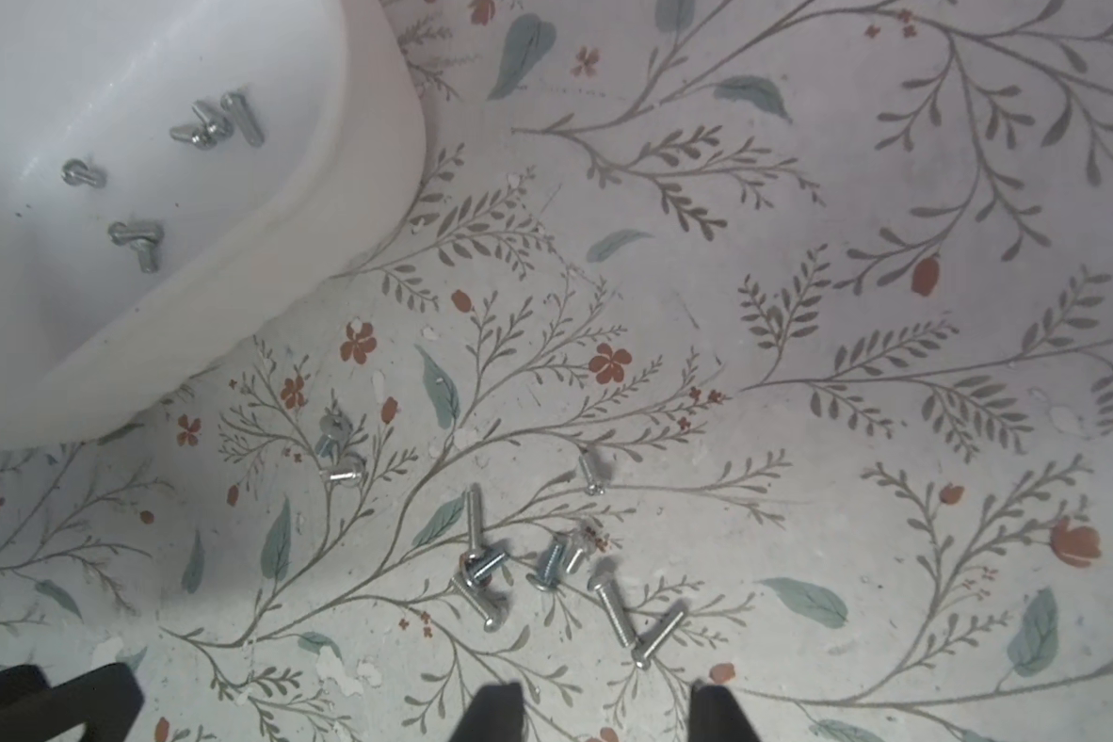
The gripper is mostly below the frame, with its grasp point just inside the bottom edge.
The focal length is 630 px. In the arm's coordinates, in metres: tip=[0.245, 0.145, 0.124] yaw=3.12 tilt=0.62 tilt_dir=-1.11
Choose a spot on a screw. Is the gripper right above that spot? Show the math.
Screw: pixel (675, 617)
Spot straight below the gripper: (719, 560)
Offset right in the picture ≈ -0.014 m
Offset up in the picture ≈ -0.017 m
Picture right, in the arm's axes = (cos(yaw), sin(yaw)) = (cos(3.12), sin(3.12)) = (-1.000, 0.022)
Picture up, in the arm's axes = (-sin(yaw), cos(yaw)) = (-0.022, -1.000)
Move = offset right × picture right + offset up × picture up = -0.014 × (-1.000, 0.022) + (-0.017) × (-0.022, -1.000) = (0.014, 0.017) m
New position = tip + move = (0.245, 0.145) + (0.014, 0.017) = (0.259, 0.162) m
Length of the move = √(0.014² + 0.017²) = 0.022 m
Lined up (within 0.02 m)? 0.022 ≥ 0.02, so no
